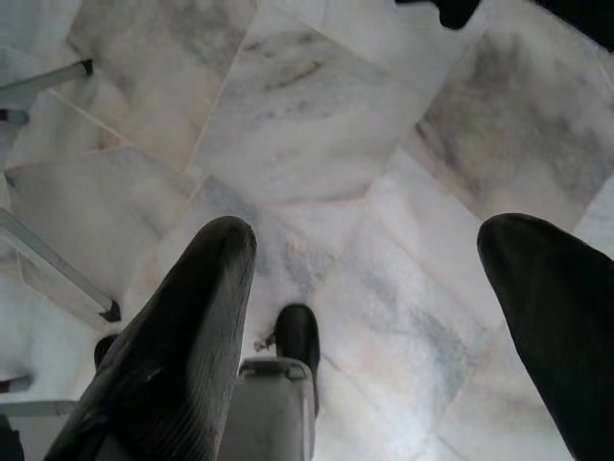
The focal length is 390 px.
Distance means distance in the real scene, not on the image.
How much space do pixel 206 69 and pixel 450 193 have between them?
0.48 meters

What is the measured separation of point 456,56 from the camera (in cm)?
67.6

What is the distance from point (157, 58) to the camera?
711 mm

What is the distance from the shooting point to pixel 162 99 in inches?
27.73

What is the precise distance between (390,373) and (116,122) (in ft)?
2.14

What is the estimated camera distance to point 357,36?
2.264 feet

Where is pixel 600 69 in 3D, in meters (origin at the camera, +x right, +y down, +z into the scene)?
(0.496, -0.266, 0.662)

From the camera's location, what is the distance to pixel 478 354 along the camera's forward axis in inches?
25.00

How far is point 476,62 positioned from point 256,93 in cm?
38.7

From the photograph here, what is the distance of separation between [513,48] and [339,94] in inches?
12.27

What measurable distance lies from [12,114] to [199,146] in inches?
13.60

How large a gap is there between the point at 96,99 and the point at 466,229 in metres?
0.70

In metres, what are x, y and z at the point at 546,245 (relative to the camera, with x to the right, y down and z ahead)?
(0.048, 0.004, 0.078)

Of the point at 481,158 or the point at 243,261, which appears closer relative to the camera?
the point at 243,261

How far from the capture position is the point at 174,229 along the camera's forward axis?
683mm

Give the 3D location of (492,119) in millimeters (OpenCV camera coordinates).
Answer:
(315, -182, 665)

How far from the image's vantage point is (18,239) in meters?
0.50

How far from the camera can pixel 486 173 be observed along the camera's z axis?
2.163 ft

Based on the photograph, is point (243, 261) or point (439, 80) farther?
point (439, 80)

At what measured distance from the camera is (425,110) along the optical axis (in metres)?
0.67
